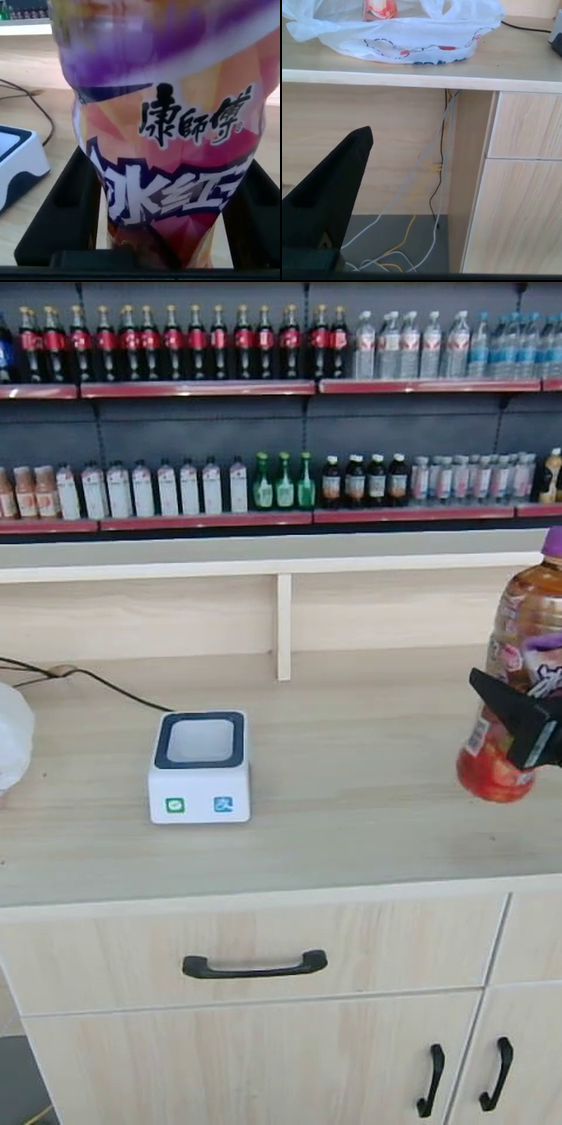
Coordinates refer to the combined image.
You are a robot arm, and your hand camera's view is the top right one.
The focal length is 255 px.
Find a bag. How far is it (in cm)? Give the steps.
Pixel: (400, 31)
Edges: (288, 32), (489, 32)
Size in pixels = 489 - 288 = 201 px
Physical size ~ 29.0 cm
Distance from the camera = focal length * physical size / size in pixels = 255 * 29.0 / 201 = 36.8 cm
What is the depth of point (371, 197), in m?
1.204
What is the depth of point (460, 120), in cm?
77.4
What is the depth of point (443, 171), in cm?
108.0
